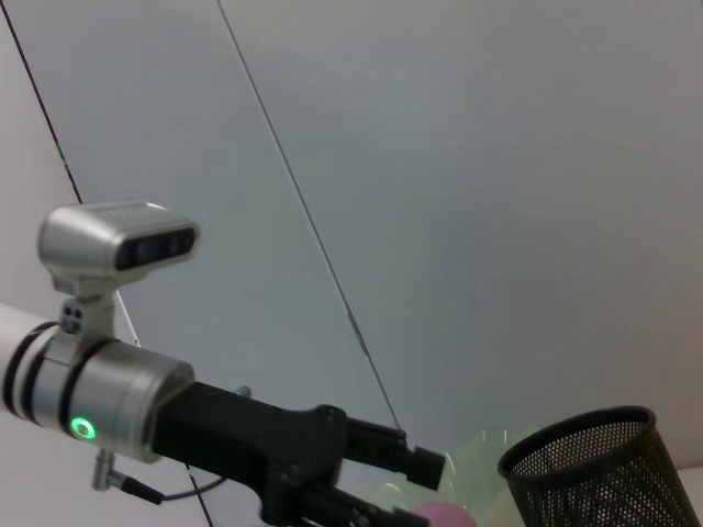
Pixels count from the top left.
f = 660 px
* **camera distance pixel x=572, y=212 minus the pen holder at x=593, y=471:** 0.21 meters
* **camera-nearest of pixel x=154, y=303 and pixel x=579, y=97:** Pixel x=579, y=97
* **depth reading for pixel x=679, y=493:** 0.31 meters
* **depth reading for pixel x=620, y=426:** 0.37 meters
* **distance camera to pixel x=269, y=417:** 0.38 meters
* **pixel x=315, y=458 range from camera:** 0.37 meters
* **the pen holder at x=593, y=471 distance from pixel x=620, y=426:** 0.07 meters
